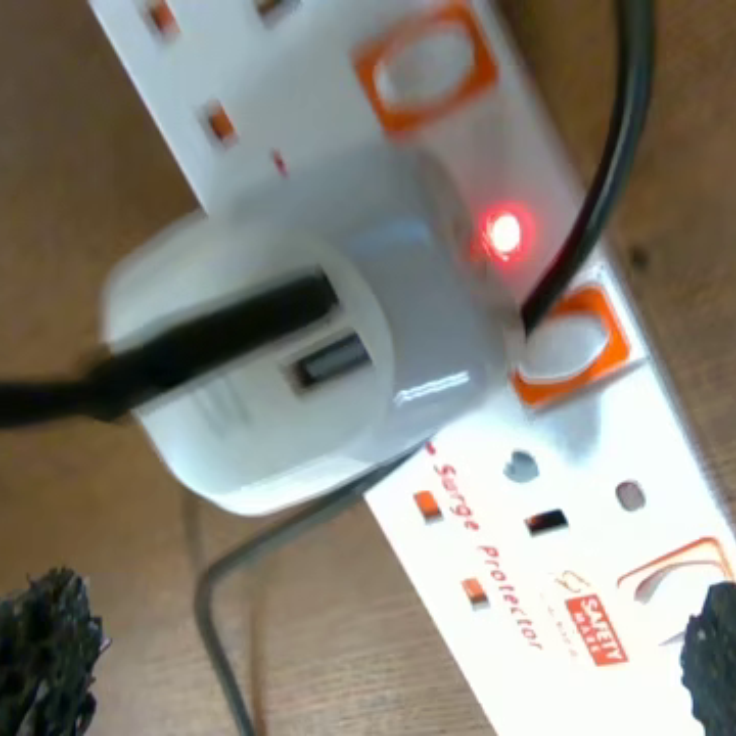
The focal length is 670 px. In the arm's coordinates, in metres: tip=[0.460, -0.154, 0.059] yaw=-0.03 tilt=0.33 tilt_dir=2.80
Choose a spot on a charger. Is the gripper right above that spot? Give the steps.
Charger: at (330, 399)
Spot straight below the gripper: (464, 477)
Offset right in the image: about -0.014 m
Offset up in the image: about 0.027 m
Image right, in the arm's axes = (cos(yaw), sin(yaw)) = (cos(-0.03), sin(-0.03)) = (1.000, -0.030)
Image up, in the arm's axes = (-sin(yaw), cos(yaw)) = (0.030, 1.000)
Move = offset right * image right + offset up * image up = -0.014 * (1.000, -0.030) + 0.027 * (0.030, 1.000) = (-0.013, 0.027) m
Goal = tip + move = (0.460, -0.154) + (-0.013, 0.027) = (0.447, -0.127) m
Length of the move = sqrt((-0.013)^2 + 0.027^2) = 0.030 m
Lined up (within 0.02 m)? 0.030 >= 0.02, so no
